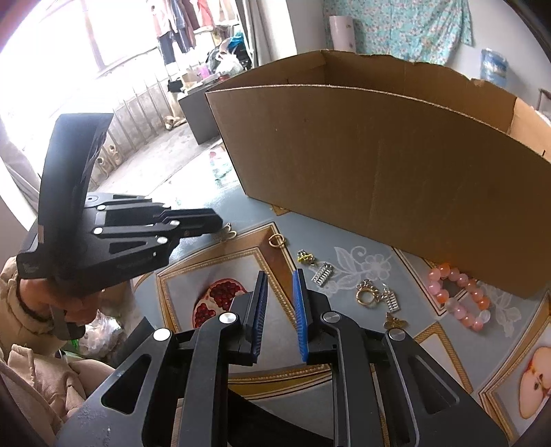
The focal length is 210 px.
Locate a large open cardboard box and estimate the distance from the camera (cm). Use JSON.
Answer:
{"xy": [379, 165], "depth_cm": 9.4}

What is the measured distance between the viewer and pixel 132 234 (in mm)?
121

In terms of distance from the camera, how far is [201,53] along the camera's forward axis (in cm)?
177.0

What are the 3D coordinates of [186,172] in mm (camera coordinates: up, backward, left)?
(77, -274, 134)

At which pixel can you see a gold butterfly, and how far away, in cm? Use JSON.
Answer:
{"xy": [396, 322], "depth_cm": 11.0}

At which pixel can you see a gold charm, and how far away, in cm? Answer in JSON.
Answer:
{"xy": [305, 257], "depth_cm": 15.3}

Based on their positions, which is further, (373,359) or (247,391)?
(247,391)

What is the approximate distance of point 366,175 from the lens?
10.4cm

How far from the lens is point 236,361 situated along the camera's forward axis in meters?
0.066

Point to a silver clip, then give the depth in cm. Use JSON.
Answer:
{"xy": [322, 274], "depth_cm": 14.4}

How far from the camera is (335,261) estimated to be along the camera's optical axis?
0.148 metres

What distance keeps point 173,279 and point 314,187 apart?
142 mm

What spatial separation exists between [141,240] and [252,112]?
0.110 meters

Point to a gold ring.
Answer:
(276, 240)

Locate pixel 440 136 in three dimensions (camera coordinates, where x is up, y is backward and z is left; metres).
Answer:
(0.035, -0.059, -0.062)

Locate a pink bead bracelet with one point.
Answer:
(458, 300)

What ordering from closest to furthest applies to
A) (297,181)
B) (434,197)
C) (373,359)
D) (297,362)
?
(373,359)
(434,197)
(297,362)
(297,181)

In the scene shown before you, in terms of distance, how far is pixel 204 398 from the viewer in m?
0.040

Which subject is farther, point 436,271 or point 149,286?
point 149,286

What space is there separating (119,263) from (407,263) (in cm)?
19.2

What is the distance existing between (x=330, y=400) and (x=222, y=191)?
0.216m

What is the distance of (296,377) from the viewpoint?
0.104 metres

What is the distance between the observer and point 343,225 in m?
0.157
